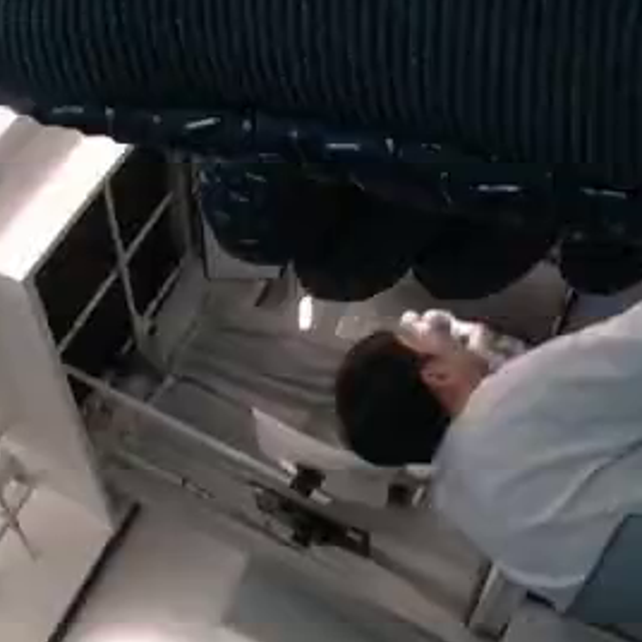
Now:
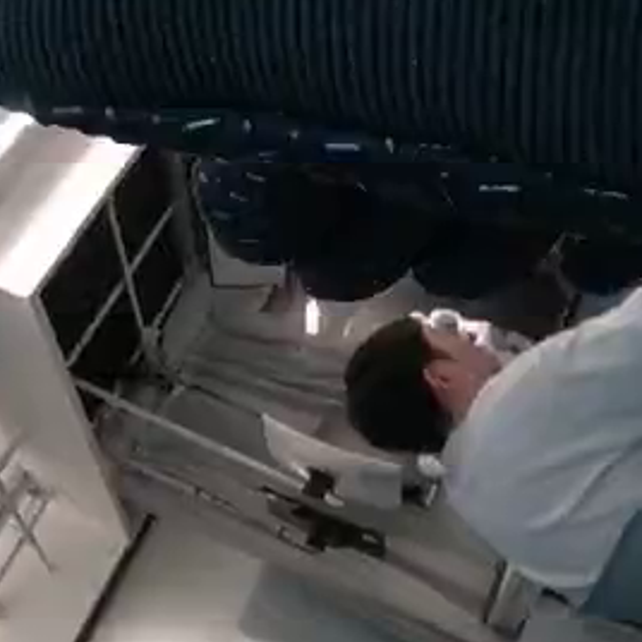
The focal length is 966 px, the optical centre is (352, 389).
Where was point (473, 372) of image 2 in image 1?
[466, 373]
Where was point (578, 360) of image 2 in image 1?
[573, 365]
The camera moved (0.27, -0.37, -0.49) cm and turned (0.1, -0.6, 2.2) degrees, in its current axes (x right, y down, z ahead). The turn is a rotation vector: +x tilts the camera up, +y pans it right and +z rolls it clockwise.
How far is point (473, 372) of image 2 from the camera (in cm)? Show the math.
Same point in image 1: (466, 373)
Lens distortion: small
With the camera's turn undone = (466, 373) rotated by (-0.1, 0.6, -2.2) degrees = (476, 370)
Shift in x = 476 - 473 = 3 px, too small to triangulate
Depth by eye ≈ 119.5 cm
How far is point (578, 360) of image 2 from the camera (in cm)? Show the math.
Same point in image 1: (573, 365)
Lens distortion: small
With the camera's turn undone = (573, 365) rotated by (-0.1, 0.6, -2.2) degrees = (583, 358)
Shift in x = 583 - 578 = 5 px, too small to triangulate
Depth by eye ≈ 99.9 cm
